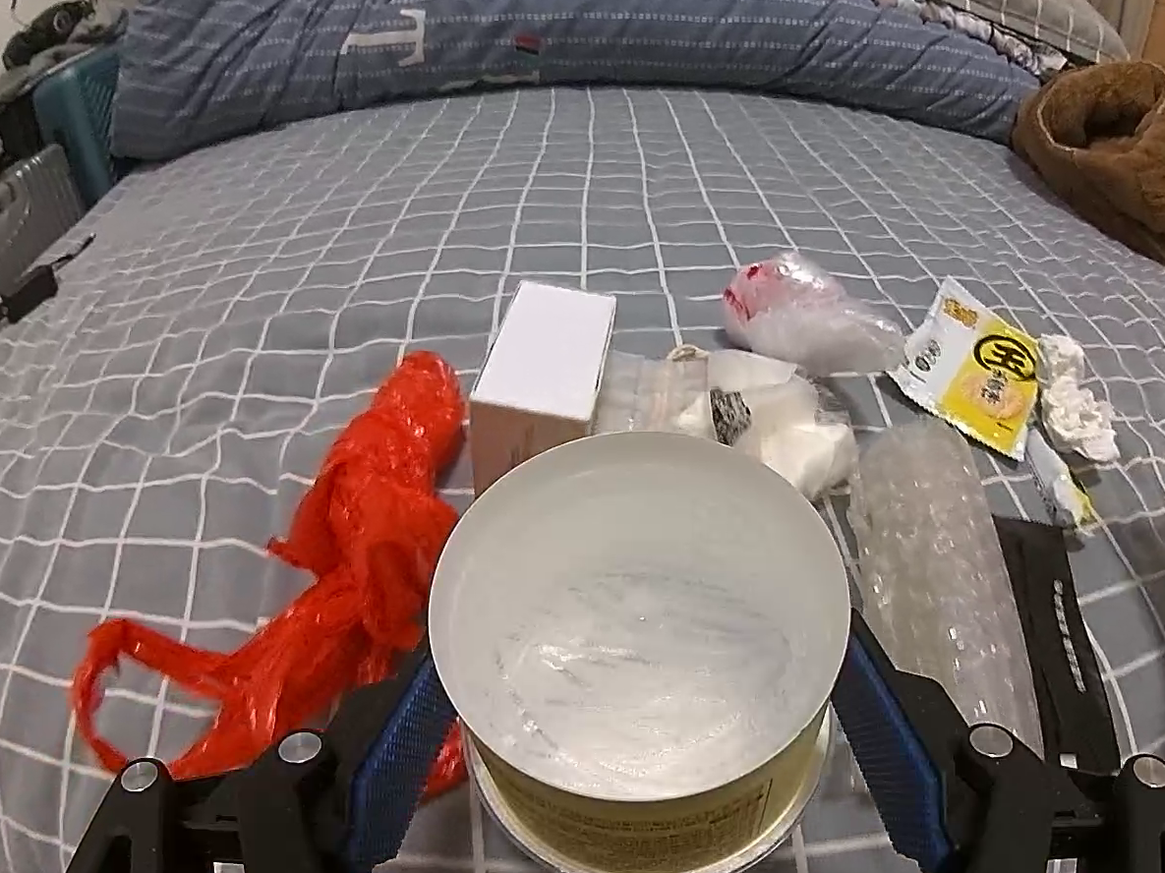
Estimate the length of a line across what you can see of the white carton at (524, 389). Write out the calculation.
Physical size ≈ 3.9 cm
Edge pixels: (479, 378), (593, 408)
Apparent size = √((593 - 479)² + (408 - 378)²) = 118 px
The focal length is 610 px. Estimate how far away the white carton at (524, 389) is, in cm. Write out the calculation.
Distance from the camera = focal length · physical size / apparent size = 610 · 3.9 / 118 = 20.2 cm
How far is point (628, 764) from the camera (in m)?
0.076
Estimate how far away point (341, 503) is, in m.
0.169
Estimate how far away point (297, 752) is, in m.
0.069
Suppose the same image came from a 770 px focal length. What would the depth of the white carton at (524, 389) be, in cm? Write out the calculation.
Distance from the camera = focal length · physical size / apparent size = 770 · 3.9 / 118 = 25.4 cm
